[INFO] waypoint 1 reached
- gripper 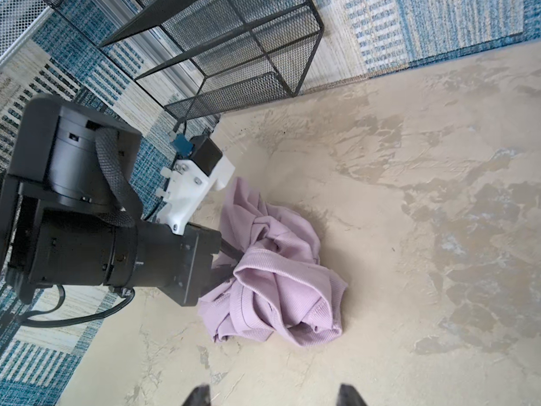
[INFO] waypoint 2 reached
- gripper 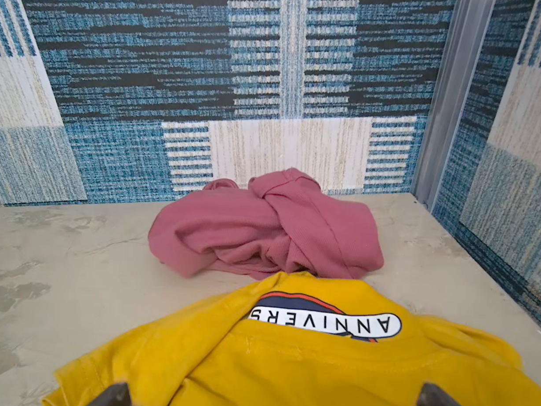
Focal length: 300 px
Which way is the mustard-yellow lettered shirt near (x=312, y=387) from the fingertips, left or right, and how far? Right by 2.7 cm
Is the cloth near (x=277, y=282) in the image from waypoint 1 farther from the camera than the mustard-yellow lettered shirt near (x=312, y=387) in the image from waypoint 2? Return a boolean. True
